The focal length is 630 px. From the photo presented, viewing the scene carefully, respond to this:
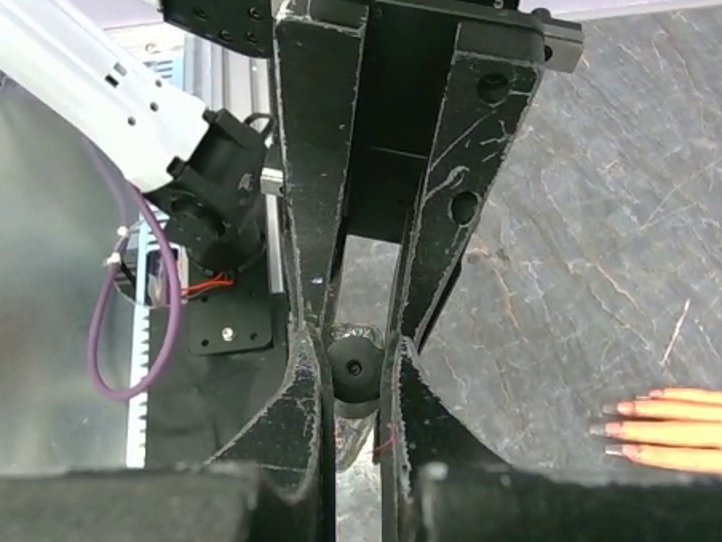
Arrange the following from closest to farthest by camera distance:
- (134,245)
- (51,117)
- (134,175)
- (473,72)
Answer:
(473,72) < (134,175) < (134,245) < (51,117)

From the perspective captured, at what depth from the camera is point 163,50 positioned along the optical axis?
686 millimetres

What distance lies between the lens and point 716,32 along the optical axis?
26.32 inches

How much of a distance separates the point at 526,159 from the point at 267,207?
0.251 metres

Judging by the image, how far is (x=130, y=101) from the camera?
39.7 cm

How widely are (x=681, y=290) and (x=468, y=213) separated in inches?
17.07

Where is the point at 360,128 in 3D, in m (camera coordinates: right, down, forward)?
(0.000, -0.042, 0.182)

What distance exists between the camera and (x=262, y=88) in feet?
2.156

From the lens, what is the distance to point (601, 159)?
595 mm

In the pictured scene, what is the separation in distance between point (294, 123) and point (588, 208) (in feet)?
1.535

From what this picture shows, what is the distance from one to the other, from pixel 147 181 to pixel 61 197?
0.231m

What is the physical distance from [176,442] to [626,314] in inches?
14.89

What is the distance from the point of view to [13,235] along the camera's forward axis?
0.584m

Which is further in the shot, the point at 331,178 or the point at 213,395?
the point at 213,395

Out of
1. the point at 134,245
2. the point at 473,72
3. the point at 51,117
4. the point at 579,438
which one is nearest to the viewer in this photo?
the point at 473,72

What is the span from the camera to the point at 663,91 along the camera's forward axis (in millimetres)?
632

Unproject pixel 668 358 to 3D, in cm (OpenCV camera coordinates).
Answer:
(24.8, 7.1, 49.8)

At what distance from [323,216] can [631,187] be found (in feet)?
1.606

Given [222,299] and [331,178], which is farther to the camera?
[222,299]

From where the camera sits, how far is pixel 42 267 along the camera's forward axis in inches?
22.25

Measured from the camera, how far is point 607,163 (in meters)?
0.591

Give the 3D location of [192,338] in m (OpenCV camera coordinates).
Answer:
(-0.138, 0.055, 0.514)

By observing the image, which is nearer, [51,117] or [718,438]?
[718,438]
